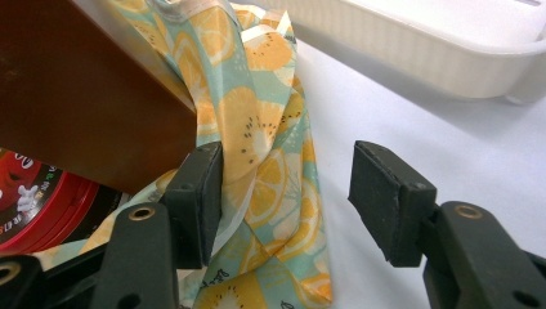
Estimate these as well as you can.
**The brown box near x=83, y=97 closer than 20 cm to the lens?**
yep

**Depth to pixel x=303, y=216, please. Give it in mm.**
132 mm

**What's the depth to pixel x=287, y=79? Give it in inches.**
4.7 in

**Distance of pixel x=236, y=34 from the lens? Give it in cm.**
9.4 cm

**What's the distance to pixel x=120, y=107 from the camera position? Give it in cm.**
9.1 cm

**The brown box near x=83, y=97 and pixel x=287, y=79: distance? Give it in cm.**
7.4 cm

